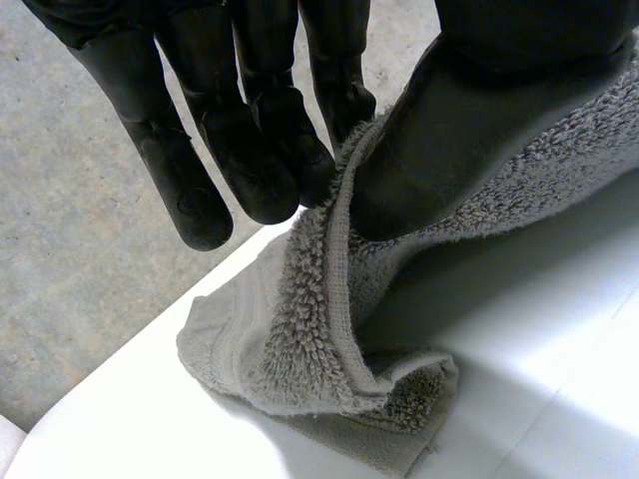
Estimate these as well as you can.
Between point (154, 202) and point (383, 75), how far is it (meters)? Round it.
Approx. 0.46 metres.
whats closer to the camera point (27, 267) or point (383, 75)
Point (27, 267).
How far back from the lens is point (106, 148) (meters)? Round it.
Approx. 0.54 metres.
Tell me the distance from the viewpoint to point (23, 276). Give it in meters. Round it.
Approx. 0.52 metres.
